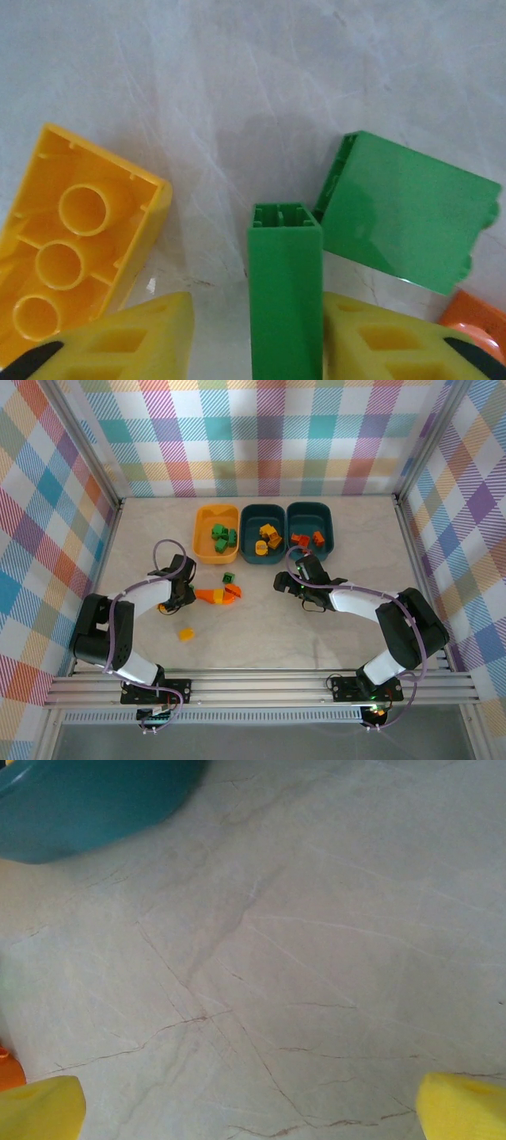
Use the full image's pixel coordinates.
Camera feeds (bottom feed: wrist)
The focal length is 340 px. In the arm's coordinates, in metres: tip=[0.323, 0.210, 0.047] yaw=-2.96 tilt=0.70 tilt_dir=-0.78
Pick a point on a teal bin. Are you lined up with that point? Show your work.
Teal bin: at (76, 795)
Where the gripper would land if lowered vertically: (291, 1067)
Gap right in the image ~ -0.057 m
Gap up in the image ~ 0.095 m
Image right, in the arm's axes = (cos(yaw), sin(yaw)) = (cos(-2.96), sin(-2.96)) = (-0.984, -0.181)
Image up, in the arm's axes = (-sin(yaw), cos(yaw)) = (0.181, -0.984)
Move = gap right * image right + gap up * image up = -0.057 * (-0.984, -0.181) + 0.095 * (0.181, -0.984) = (0.073, -0.083) m
Target = tip + move = (0.323, 0.210) + (0.073, -0.083) = (0.396, 0.127) m
Distance to move = sqrt(0.073**2 + (-0.083)**2) = 0.111 m
Lined up (within 0.02 m)? 0.111 >= 0.02, so no
